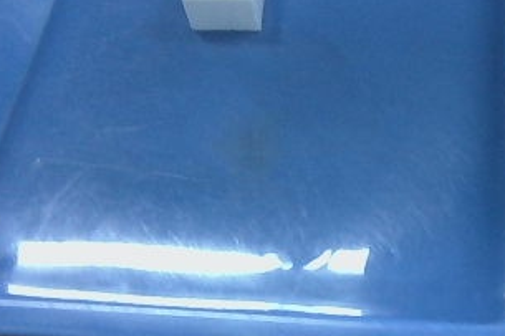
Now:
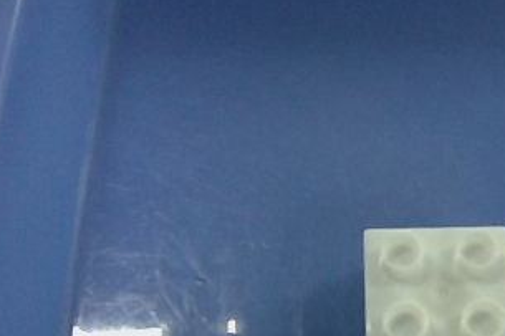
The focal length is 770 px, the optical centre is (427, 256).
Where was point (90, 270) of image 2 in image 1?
out of view
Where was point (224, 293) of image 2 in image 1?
out of view
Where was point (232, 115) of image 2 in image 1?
out of view
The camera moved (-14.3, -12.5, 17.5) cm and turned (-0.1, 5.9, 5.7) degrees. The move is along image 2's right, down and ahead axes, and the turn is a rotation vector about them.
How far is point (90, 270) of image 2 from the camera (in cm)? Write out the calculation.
In image 1: out of view, so can't triangulate
Depth by eye: about 18.0 cm
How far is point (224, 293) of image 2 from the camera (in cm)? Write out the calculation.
In image 1: out of view, so can't triangulate
Depth by eye: about 18.0 cm
